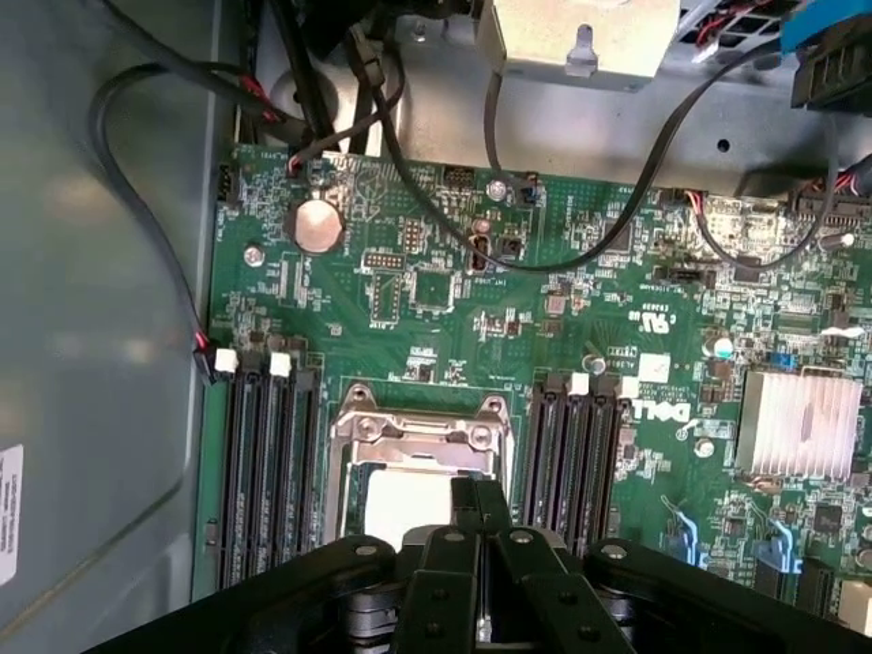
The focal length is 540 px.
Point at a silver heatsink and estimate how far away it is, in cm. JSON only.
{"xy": [797, 428], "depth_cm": 22.2}
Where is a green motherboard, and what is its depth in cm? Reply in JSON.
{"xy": [401, 314], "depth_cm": 22.0}
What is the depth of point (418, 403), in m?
0.223
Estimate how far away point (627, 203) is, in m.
0.209
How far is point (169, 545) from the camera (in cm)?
20.3
